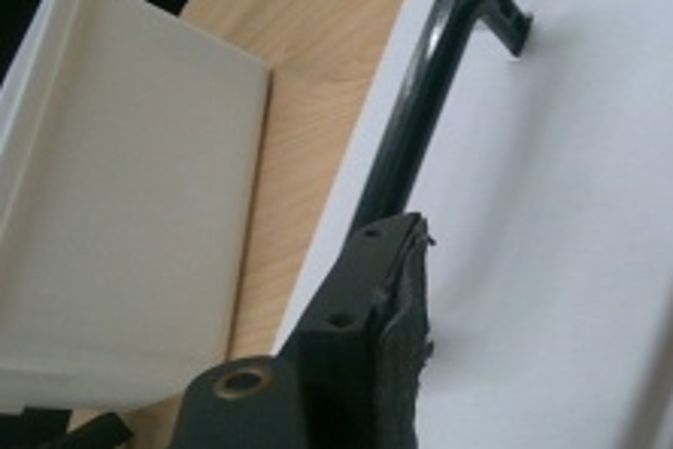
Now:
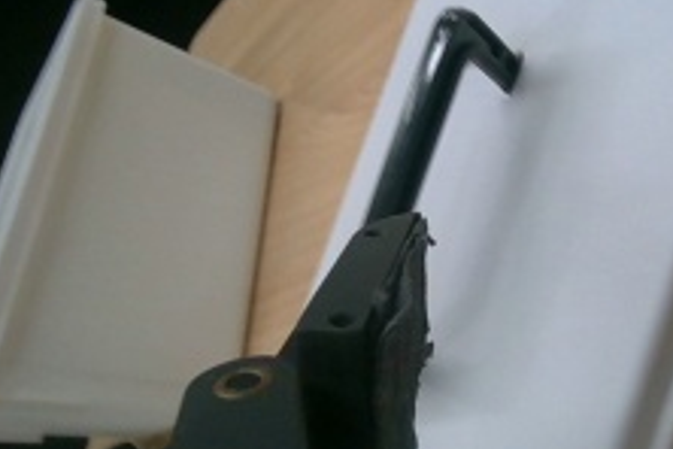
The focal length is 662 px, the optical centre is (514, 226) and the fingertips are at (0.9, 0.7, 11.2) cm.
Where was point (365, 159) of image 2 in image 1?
[361, 130]
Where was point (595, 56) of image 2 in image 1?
[610, 16]
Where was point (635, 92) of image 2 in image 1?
[652, 53]
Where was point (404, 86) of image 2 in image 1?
[405, 58]
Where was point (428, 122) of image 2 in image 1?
[429, 96]
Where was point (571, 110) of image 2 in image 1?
[583, 73]
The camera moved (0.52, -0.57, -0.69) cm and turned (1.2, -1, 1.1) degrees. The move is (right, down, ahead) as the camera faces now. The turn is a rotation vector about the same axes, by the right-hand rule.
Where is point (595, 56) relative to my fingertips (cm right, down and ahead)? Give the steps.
Match in image 1: (610, 16)
Lens distortion: small
With the camera's turn undone = (610, 16) rotated by (-1.2, 1, -1.1) degrees = (617, 29)
Shift in y = 29 - 56 = -27 px
Pixels from centre = 29 - 226 = -197 px
Depth = (focal length * move down - pixels from centre * move ahead) / shift = (662 * (-0.57) - (-197) * (-0.69)) / (-27) = (-377.34 - 135.93) / (-27) = -513.27 / (-27) = 19.0 cm
Right of the camera = (x - centre x) * depth / focal length = (595 - 514) * 19.0 / 662 = 2.3 cm
Down from the camera = (y - centre y) * depth / focal length = (56 - 226) * 19.0 / 662 = -4.9 cm
From the fingertips = (right, down, depth) - fingertips = (2.3, -4.9, 19.0) - (0.9, 0.7, 11.2) = (1.4, -5.6, 7.8) cm
Would closing now pinch that exact spot? no
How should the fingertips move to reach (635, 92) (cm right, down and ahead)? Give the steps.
Match in image 1: (652, 53)
Lens distortion: small
With the camera's turn undone = (652, 53) rotated by (-1.2, 1, -1.1) degrees = (660, 64)
Shift in y = 64 - 92 = -28 px
Pixels from centre = 64 - 226 = -162 px
Depth = (focal length * move down - pixels from centre * move ahead) / shift = (662 * (-0.57) - (-162) * (-0.69)) / (-28) = (-377.34 - 111.78) / (-28) = -489.12 / (-28) = 17.5 cm
Right of the camera = (x - centre x) * depth / focal length = (635 - 514) * 17.5 / 662 = 3.2 cm
Down from the camera = (y - centre y) * depth / focal length = (92 - 226) * 17.5 / 662 = -3.5 cm
From the fingertips = (right, down, depth) - fingertips = (3.2, -3.5, 17.5) - (0.9, 0.7, 11.2) = (2.3, -4.2, 6.3) cm
Would closing now pinch that exact spot? no
